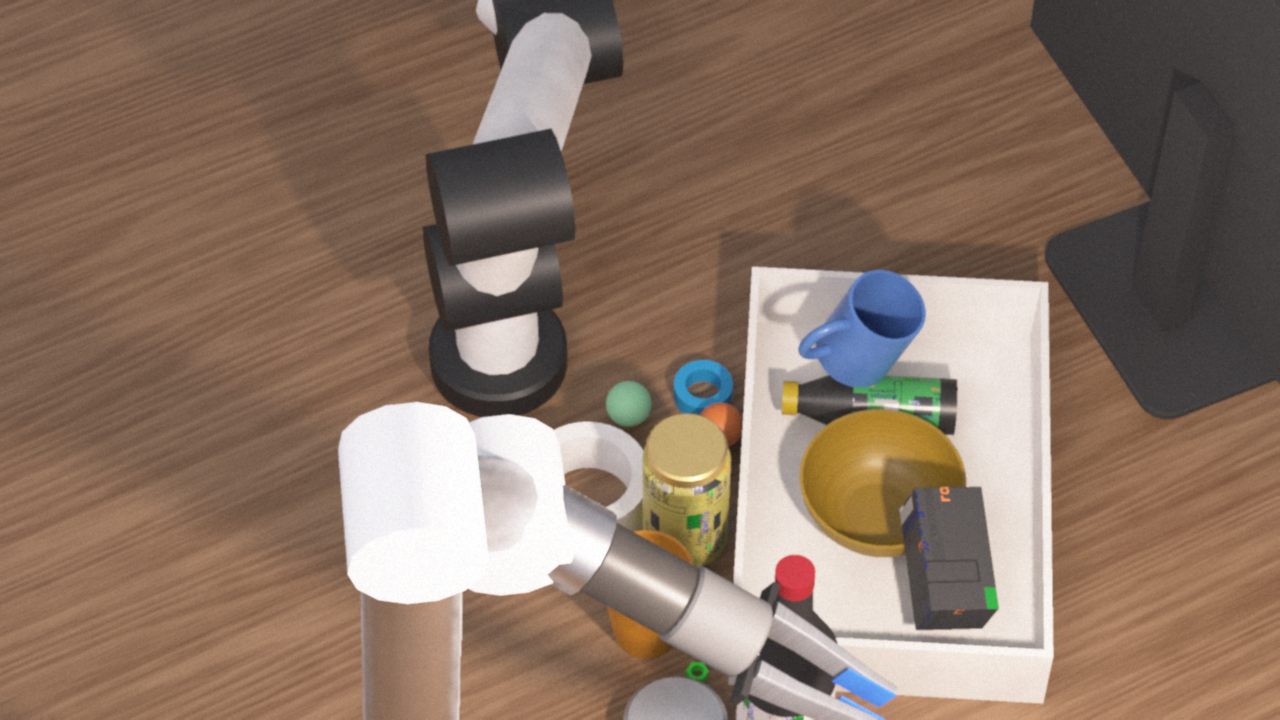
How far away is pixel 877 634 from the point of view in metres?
2.537

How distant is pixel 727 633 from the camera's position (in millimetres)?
2076

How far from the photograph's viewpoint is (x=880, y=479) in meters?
2.623

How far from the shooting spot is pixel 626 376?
2697 mm

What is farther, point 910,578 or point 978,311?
point 978,311

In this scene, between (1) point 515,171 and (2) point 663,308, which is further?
(2) point 663,308

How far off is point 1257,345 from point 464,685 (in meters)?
0.737

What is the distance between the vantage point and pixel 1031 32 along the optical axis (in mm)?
2935

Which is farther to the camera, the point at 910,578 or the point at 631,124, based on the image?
the point at 631,124

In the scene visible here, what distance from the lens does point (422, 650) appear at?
1927mm

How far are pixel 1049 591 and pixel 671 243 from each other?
0.525 metres

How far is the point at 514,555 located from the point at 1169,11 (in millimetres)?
848

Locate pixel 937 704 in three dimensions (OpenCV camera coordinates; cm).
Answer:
(24.6, 28.4, 250.2)

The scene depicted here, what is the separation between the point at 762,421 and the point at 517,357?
0.223 m

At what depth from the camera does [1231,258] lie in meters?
2.590

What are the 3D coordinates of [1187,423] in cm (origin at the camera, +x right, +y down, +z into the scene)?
(48.2, 5.6, 266.6)

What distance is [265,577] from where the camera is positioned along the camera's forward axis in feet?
8.447
